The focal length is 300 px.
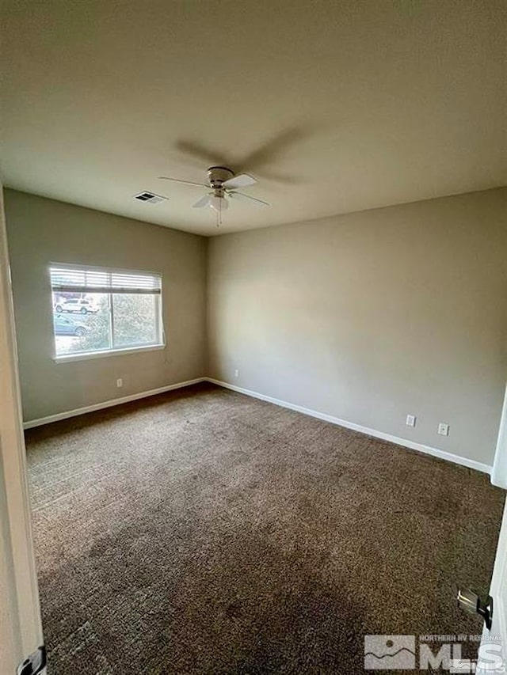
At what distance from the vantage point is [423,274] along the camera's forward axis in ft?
9.96

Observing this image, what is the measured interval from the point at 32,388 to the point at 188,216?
110 inches

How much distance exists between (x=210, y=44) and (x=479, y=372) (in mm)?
3205

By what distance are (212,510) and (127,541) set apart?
586 mm

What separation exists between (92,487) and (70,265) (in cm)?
256

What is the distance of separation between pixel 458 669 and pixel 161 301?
14.9ft

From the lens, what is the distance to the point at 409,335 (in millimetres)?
3180

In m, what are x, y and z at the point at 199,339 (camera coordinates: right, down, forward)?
(-0.98, 0.04, 5.32)

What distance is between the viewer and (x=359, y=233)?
11.3 ft

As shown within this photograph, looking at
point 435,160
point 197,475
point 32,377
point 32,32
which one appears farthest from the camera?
point 32,377

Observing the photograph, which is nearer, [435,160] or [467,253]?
[435,160]

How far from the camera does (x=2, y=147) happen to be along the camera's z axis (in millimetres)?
2092

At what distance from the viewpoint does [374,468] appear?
2.81 metres

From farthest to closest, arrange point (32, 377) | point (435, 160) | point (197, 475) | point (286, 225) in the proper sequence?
1. point (286, 225)
2. point (32, 377)
3. point (197, 475)
4. point (435, 160)

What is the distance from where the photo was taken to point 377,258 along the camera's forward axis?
333 centimetres

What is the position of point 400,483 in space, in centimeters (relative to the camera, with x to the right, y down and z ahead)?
(128, 128, 258)

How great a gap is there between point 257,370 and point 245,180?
3029 mm

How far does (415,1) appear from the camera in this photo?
41.6 inches

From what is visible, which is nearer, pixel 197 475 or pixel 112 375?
pixel 197 475

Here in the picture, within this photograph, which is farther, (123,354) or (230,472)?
(123,354)

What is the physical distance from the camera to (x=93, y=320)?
394cm

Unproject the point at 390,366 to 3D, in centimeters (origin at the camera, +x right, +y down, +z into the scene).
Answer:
(155, 33, 334)

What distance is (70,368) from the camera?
372cm
